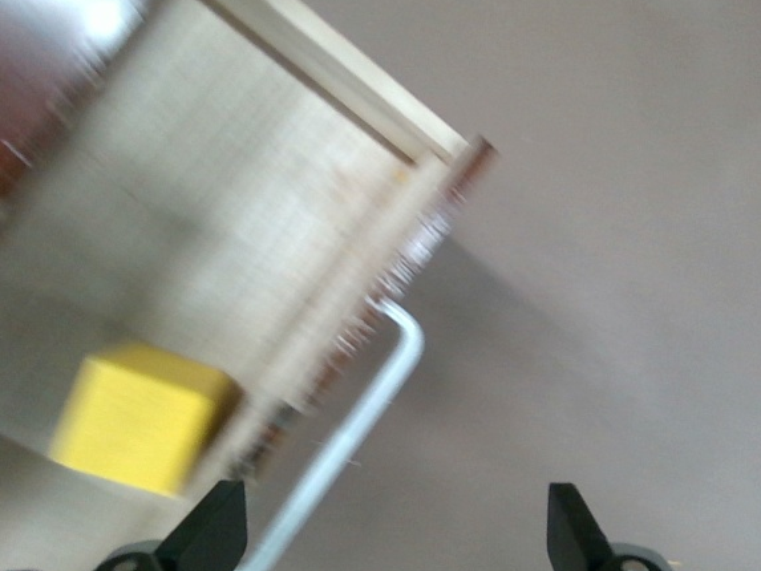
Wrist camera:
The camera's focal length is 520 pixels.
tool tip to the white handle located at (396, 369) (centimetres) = 24.8
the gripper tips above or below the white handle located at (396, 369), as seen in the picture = below
